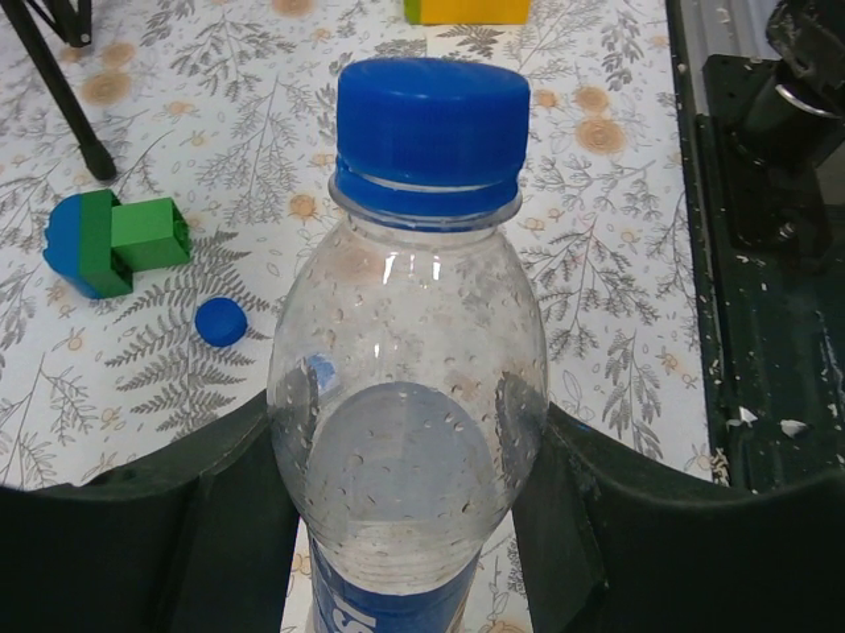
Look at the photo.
Prompt: Hooking the green block at column 151, row 238 and towing it rightward across the picture would take it which way, away from the centre or toward the centre?
Response: toward the centre

Prompt: If the camera wanted to lean toward the green block at column 151, row 238, which way would it lean, right or left?
Response: left

Prompt: If you counted objects on each side of the photo's vertical midline, which side's count, right or left, would include the blue bottle cap at column 221, row 319?
Response: left

